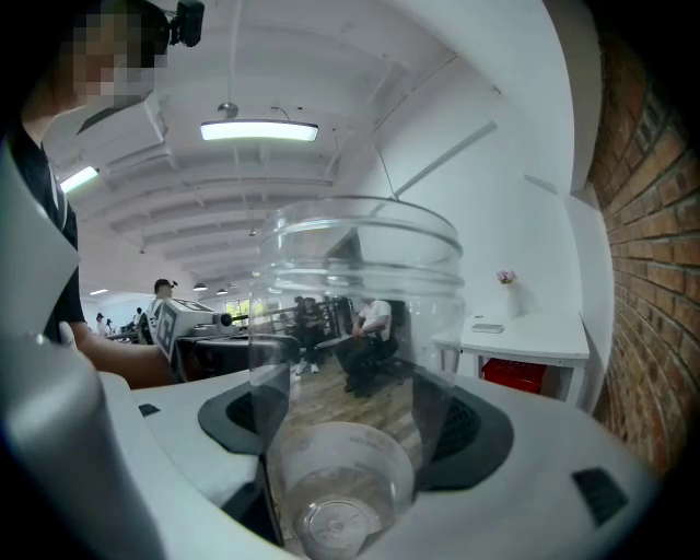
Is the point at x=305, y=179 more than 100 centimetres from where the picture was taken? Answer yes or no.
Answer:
Yes.
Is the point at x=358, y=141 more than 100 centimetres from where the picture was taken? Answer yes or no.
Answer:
Yes.
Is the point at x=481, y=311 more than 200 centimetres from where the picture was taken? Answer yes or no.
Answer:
No.
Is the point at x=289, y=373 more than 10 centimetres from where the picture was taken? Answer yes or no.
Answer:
No.
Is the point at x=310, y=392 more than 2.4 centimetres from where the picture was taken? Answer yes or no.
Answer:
Yes.
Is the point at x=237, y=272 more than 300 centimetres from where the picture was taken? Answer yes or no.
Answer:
Yes.
